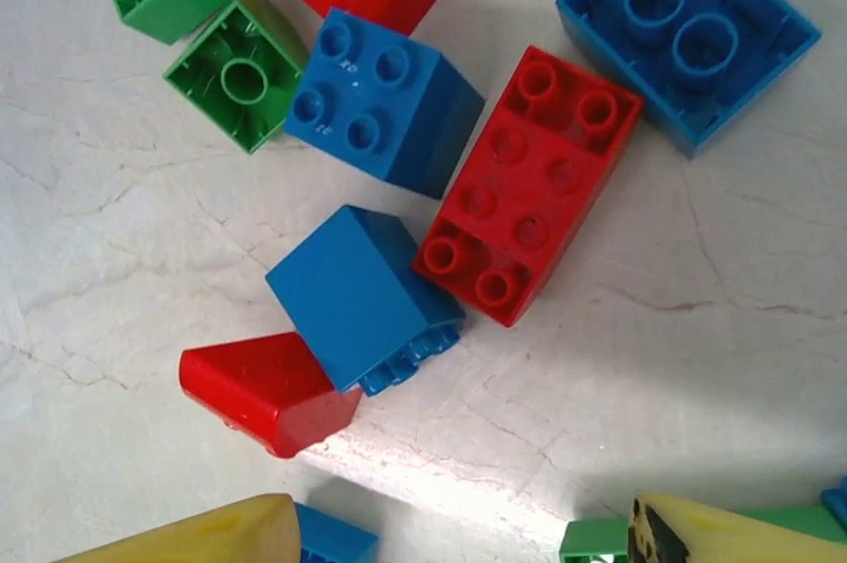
**Question:** If this shot were displayed unmirrored, unlike a selfie preview, is the green brick near column 240, row 71 on the right or left of the red lego near column 551, row 144?
**Answer:** left

**Question:** If the green brick near column 240, row 71's image x-coordinate (increasing rightward) were mistakenly reported using the red lego near column 551, row 144's, would the value be too small or too large?
**Answer:** too large

